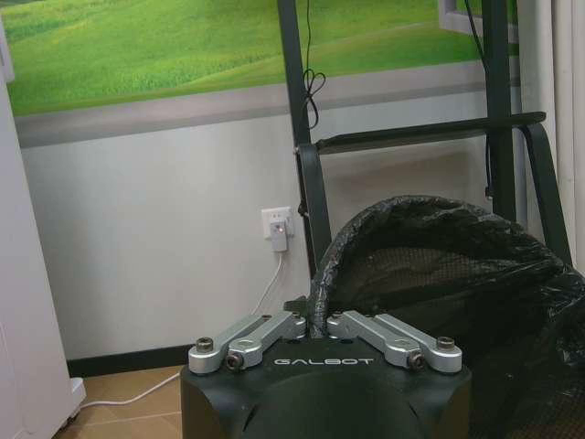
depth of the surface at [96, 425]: 70.1 centimetres
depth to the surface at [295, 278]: 87.4 centimetres
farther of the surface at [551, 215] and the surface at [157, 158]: The surface at [157, 158]
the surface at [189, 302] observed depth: 87.2 centimetres
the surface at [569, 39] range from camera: 71.8 centimetres
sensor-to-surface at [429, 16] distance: 80.8 centimetres
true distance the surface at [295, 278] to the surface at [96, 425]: 53.9 centimetres
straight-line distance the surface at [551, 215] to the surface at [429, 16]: 54.2 centimetres
